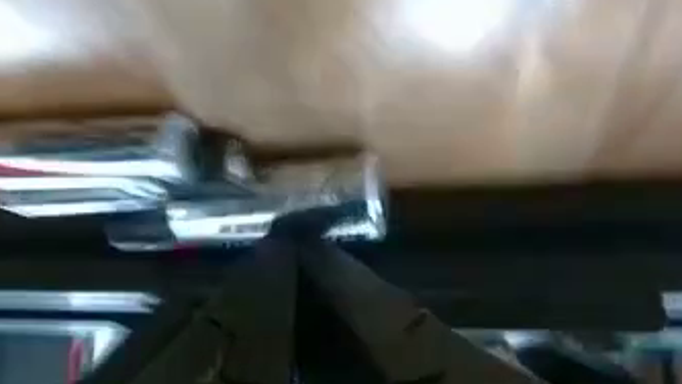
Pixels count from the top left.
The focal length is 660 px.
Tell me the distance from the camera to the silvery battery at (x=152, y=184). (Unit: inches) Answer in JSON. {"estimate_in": 4}
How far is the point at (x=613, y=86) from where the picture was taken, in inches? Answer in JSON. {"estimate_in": 4}
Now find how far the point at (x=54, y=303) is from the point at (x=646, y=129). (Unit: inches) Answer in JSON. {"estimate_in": 5}
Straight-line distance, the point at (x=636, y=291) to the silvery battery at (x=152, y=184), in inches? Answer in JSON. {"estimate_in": 3}
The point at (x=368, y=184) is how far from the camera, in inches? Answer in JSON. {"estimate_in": 4}
